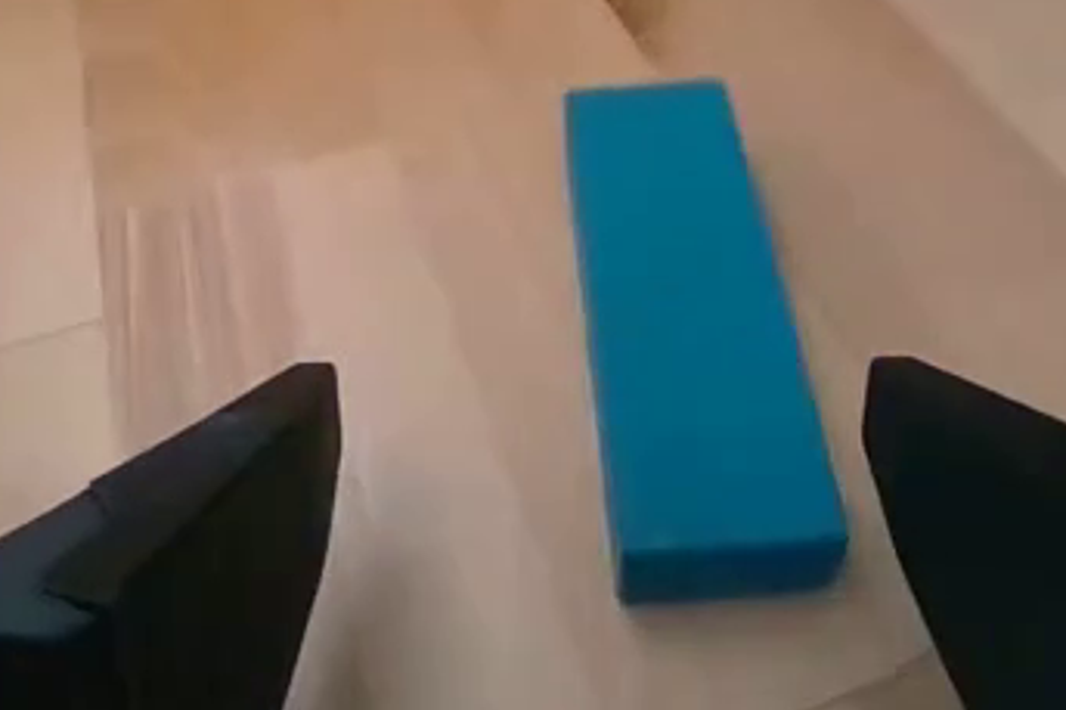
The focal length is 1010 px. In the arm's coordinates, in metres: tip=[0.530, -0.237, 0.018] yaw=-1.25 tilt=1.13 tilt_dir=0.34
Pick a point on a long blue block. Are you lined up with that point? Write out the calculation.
Long blue block: at (701, 336)
Spot straight below the gripper: (599, 425)
Gap right in the image ≈ 0.012 m
Gap up in the image ≈ 0.011 m
Image right, in the arm's axes = (cos(yaw), sin(yaw)) = (cos(-1.25), sin(-1.25)) = (0.315, -0.949)
Image up, in the arm's axes = (-sin(yaw), cos(yaw)) = (0.949, 0.315)
Move = gap right × image right + gap up × image up = 0.012 × (0.315, -0.949) + 0.011 × (0.949, 0.315) = (0.014, -0.008) m
Goal = tip + move = (0.530, -0.237) + (0.014, -0.008) = (0.544, -0.245) m
Distance to move = √(0.014² + (-0.008)²) = 0.016 m
Lined up (within 0.02 m)? 0.016 < 0.02, so yes
